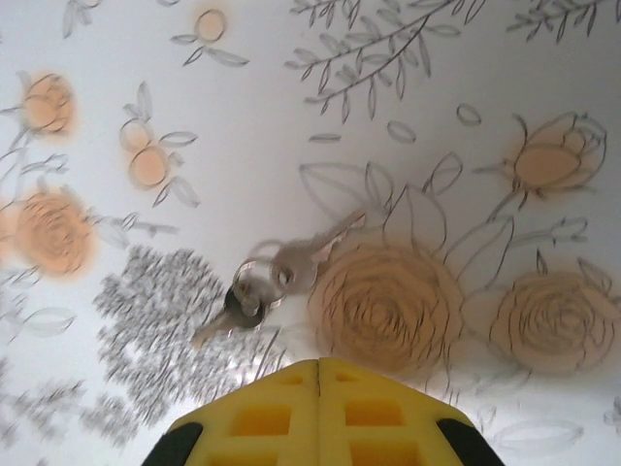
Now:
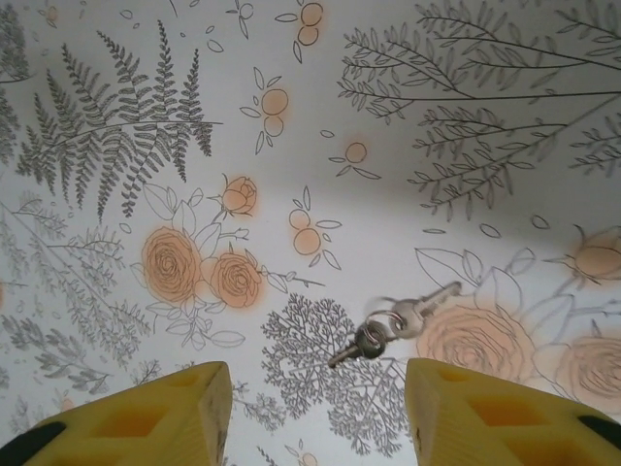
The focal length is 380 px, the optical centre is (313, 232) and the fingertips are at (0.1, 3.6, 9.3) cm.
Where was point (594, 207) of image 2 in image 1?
[539, 88]
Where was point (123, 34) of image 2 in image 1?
out of view
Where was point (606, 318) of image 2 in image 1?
[555, 247]
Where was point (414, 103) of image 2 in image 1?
out of view
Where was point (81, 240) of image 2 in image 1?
out of view
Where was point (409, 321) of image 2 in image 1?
[298, 273]
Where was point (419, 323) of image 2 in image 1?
[311, 274]
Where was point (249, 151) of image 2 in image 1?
[56, 33]
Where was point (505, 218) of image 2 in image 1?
[421, 112]
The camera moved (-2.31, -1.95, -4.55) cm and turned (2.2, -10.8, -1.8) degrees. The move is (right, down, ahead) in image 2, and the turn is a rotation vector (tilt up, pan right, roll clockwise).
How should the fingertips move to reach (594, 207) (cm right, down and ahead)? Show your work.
Same point in image 1: (539, 88)
Lens distortion: small
Corrected for the turn = (539, 88) rotated by (-2.2, 10.8, 1.8) degrees = (650, 94)
Disparity in y = 94 - 207 = -113 px
Pixels from centre = 94 - 232 = -138 px
Depth = (focal length * move down - pixels from centre * move ahead) / disparity = (380 * (-1.95) - (-138) * (-4.55)) / (-113) = (-741 - 627.9) / (-113) = -1368.9 / (-113) = 12.1 cm
Right of the camera ≈ 9.1 cm
Down from the camera ≈ -0.8 cm
From the fingertips = (right, down, depth) - fingertips = (9.1, -0.8, 12.1) - (0.1, 3.6, 9.3) = (9.0, -4.4, 2.8) cm
Between the fingers? no
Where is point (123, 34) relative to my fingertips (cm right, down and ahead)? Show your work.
Same point in image 1: out of view, so can't triangulate
Estimated depth ≈ 19.3 cm
Right of the camera ≈ -9.8 cm
Down from the camera ≈ -10.2 cm
From the fingertips = (right, down, depth) - fingertips = (-9.8, -10.2, 19.3) - (0.1, 3.6, 9.3) = (-9.9, -13.8, 10.0) cm
Between the fingers? no
